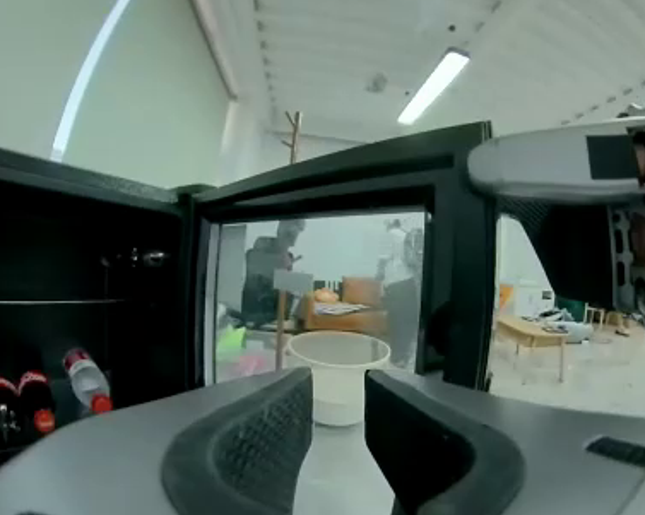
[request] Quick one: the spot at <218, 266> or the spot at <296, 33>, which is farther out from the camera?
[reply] the spot at <296, 33>
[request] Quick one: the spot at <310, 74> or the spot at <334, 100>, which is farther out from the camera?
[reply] the spot at <334, 100>
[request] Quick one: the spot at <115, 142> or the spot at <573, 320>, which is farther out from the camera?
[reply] the spot at <573, 320>
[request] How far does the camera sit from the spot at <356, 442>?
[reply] 1.26 metres
